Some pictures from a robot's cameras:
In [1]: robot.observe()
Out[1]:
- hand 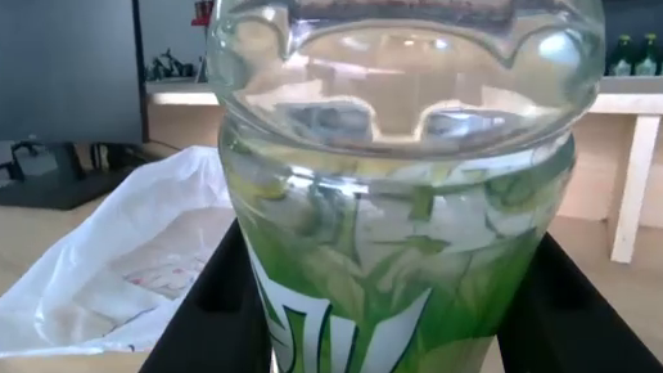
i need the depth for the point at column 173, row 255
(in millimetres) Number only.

537

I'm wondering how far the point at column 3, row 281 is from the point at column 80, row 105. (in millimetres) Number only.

353

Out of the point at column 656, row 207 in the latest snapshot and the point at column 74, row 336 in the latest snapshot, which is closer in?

point at column 74, row 336 in the latest snapshot

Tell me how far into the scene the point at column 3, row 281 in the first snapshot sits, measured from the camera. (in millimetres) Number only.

518

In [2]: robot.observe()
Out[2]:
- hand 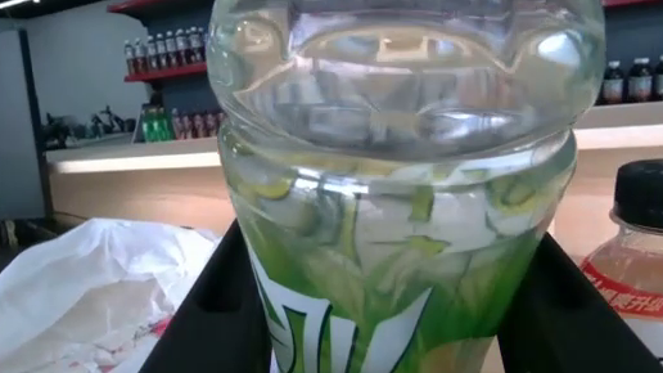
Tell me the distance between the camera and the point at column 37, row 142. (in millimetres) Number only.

657

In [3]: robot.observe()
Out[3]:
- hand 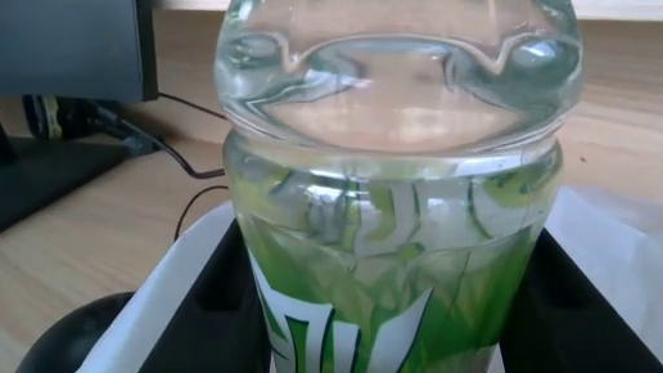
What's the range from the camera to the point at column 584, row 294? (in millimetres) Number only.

77

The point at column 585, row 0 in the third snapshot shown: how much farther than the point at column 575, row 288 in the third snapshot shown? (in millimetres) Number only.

115

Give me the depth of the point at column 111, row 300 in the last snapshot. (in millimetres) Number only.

232

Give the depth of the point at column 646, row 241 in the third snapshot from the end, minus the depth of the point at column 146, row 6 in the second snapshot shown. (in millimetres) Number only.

-1644

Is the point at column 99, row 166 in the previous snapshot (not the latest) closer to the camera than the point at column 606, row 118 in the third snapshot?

No

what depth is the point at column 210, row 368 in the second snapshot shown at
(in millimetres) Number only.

69

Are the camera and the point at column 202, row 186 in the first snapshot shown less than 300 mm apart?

No

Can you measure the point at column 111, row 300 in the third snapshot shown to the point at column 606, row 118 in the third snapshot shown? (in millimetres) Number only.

356

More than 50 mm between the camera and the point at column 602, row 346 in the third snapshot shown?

Yes

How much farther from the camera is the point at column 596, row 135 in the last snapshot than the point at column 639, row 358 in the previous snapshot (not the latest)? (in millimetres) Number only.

251

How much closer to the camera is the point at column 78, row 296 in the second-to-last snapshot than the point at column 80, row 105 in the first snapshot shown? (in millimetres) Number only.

222

